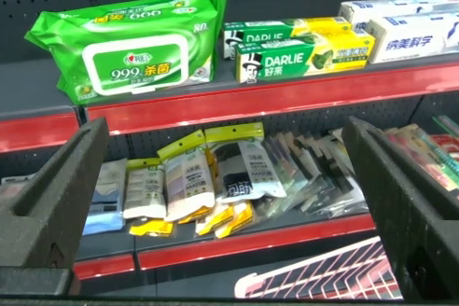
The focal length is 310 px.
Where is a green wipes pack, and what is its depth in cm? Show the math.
Pixel: (132, 49)
Endpoints: (54, 59), (217, 35)
Size in pixels = sqrt((217 - 54)**2 + (59 - 35)**2) = 165 px
Physical size ~ 18.9 cm
Depth = focal length * physical size / size in pixels = 310 * 18.9 / 165 = 35.5 cm
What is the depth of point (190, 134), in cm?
90.0
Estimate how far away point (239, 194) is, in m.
0.828
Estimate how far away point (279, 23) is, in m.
0.439
